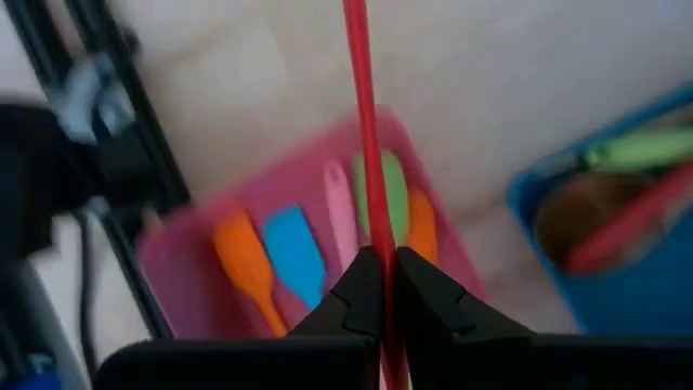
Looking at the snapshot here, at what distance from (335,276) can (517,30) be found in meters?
0.211

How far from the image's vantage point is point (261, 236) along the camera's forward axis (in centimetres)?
28.2

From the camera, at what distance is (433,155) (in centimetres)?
24.6

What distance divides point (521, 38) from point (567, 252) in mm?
139

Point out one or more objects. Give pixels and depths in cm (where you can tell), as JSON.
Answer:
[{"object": "green spatula", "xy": [392, 195]}, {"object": "blue spatula", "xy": [295, 251], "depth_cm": 27.6}, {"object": "orange spatula", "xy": [248, 265], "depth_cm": 28.4}, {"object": "slim red utensil", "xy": [367, 129]}, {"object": "pink spatula", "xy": [341, 211], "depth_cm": 26.5}]

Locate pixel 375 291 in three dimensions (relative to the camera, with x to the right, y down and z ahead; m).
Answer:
(0.006, 0.020, 0.075)

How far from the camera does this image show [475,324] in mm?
61

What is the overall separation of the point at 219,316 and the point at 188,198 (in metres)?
0.101

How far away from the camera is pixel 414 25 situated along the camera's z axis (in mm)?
239

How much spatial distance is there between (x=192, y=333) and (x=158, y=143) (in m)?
0.151

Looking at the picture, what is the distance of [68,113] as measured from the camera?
0.290m

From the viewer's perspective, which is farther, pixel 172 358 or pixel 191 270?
pixel 191 270

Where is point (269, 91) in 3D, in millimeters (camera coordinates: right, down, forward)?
(-62, -82, 270)

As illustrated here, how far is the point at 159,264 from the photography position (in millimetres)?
259

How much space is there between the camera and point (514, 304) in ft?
0.801

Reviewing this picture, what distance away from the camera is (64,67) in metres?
0.296

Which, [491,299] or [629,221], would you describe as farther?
[491,299]

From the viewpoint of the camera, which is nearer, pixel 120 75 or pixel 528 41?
pixel 528 41
